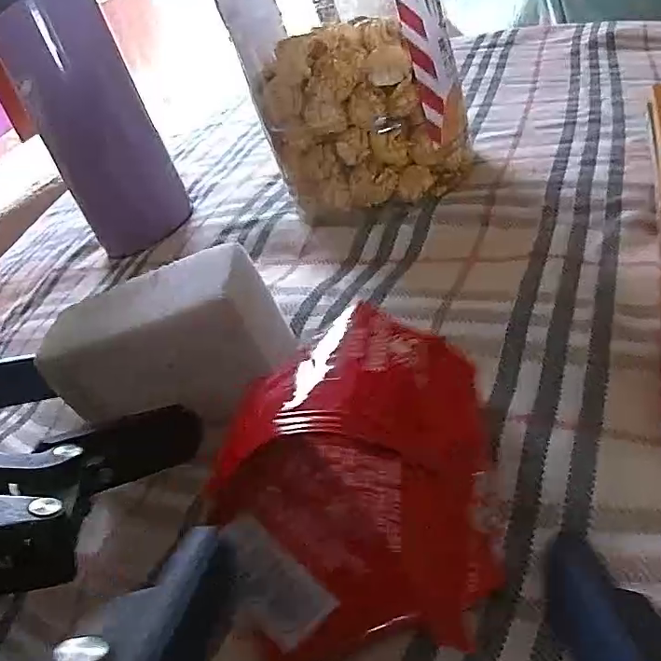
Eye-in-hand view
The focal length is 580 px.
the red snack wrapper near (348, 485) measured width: 0.059 meters
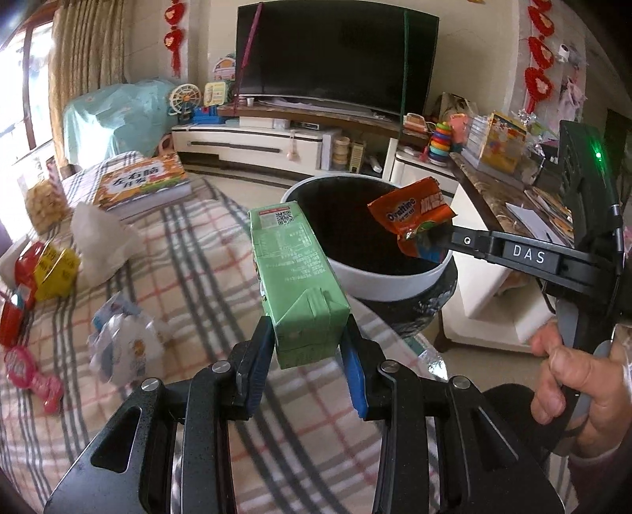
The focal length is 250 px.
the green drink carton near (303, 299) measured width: 0.033 meters
